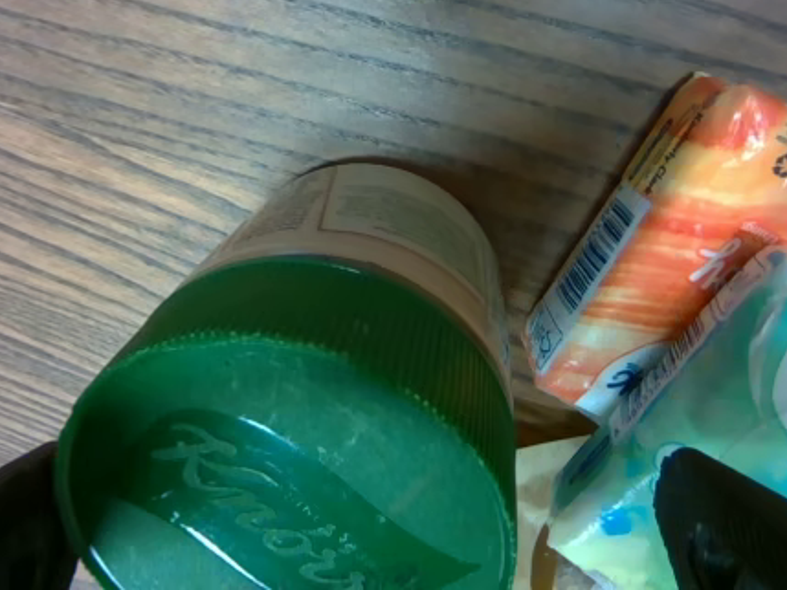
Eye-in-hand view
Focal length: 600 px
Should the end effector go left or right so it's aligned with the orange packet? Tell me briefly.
It's right for the orange packet.

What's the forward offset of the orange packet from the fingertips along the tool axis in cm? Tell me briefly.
I'd say 3.4 cm.

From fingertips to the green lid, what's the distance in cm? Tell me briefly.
roughly 2.5 cm

